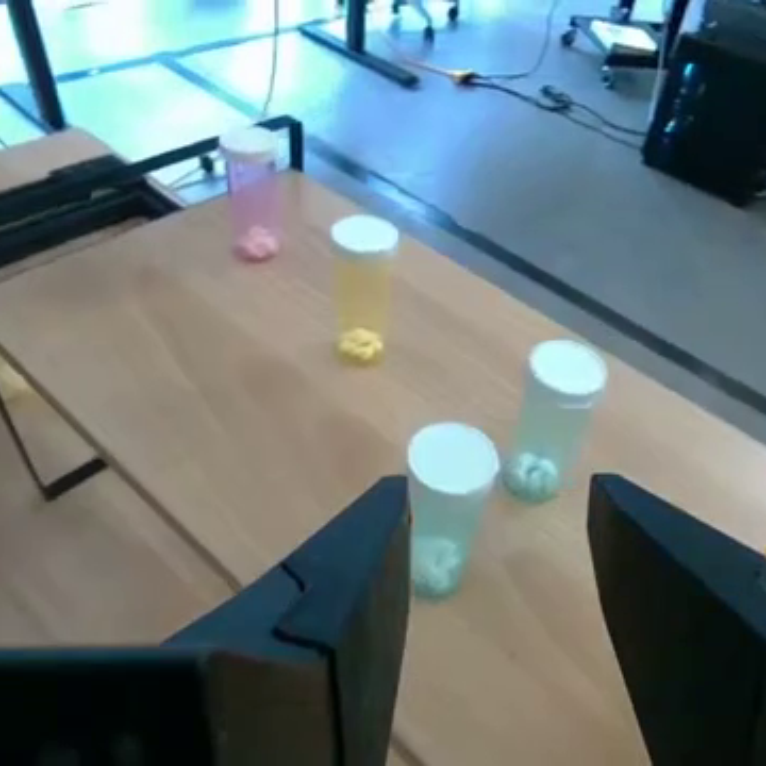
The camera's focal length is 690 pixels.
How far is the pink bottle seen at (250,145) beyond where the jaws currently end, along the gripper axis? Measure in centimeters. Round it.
23 centimeters

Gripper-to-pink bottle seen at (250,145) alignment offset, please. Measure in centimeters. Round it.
10 centimeters left / 5 centimeters up

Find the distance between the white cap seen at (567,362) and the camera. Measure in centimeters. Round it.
23 centimeters

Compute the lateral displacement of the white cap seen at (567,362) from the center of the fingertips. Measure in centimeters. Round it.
3 centimeters right

